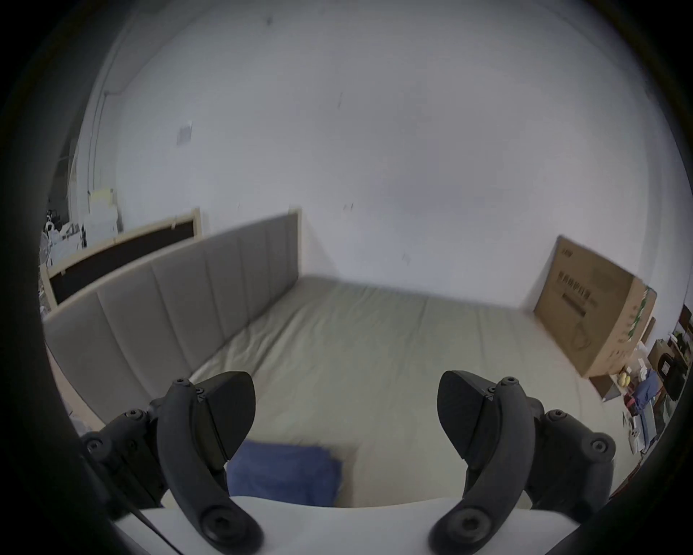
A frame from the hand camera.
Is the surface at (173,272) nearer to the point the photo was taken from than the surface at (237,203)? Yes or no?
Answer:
Yes.
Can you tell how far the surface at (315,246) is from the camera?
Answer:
About 114.4 cm.
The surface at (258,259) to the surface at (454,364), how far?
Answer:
About 81.9 cm.
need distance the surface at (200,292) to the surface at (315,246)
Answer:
About 73.2 cm.
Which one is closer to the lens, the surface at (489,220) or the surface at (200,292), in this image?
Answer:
The surface at (200,292).
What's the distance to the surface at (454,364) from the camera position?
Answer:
About 59.9 cm.
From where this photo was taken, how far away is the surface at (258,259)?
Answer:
About 75.2 cm.
